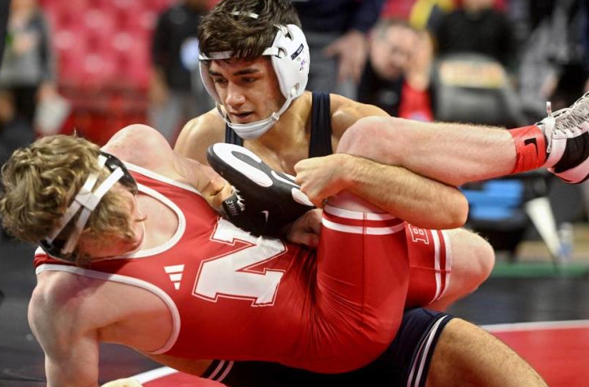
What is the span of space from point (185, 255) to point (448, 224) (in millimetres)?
694

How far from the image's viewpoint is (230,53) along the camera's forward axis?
6563 mm

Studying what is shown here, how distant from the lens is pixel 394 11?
2476cm

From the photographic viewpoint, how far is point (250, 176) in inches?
230

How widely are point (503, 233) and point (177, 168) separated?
366 inches

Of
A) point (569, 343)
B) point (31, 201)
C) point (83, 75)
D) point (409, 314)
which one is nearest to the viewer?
point (31, 201)

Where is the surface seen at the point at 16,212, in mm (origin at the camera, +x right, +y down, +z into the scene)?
(-659, 45, 5355)

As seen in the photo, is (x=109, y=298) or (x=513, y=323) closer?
(x=109, y=298)

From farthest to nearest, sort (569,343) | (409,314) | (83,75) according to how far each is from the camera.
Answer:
(83,75), (569,343), (409,314)

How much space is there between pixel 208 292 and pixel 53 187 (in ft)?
1.83

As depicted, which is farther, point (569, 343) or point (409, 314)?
point (569, 343)

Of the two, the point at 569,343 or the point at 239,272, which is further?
the point at 569,343

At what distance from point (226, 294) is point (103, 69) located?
1874cm

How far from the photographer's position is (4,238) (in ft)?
57.5

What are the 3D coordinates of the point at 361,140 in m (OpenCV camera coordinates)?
(0.17, -0.13, 5.77)

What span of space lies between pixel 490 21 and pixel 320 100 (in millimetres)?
11295

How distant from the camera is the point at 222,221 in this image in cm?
601

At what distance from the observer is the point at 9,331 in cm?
908

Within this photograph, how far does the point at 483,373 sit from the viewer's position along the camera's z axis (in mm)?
5795

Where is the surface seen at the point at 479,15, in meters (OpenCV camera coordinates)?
(1.49, -1.44, 18.29)

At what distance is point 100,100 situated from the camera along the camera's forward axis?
22741 mm

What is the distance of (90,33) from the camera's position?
2449 centimetres

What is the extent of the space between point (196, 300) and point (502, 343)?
0.91 m
